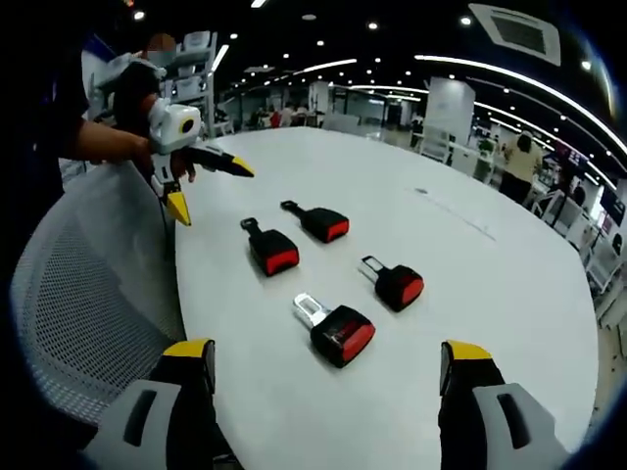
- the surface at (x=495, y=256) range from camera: 31.7 centimeters
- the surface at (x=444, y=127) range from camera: 329.9 centimeters
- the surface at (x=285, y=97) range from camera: 540.9 centimeters
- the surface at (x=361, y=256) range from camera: 30.5 centimeters
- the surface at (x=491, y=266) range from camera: 29.1 centimeters
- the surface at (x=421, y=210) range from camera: 44.3 centimeters
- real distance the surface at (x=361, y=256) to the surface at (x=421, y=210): 24.4 centimeters
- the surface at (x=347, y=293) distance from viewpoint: 24.9 centimeters
